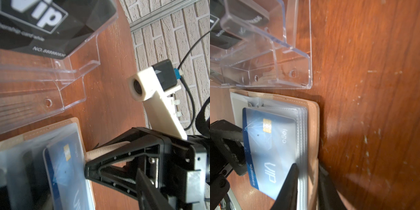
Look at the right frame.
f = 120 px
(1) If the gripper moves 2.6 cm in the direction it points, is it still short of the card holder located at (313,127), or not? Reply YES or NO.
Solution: NO
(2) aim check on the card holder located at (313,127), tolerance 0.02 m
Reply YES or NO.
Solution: NO
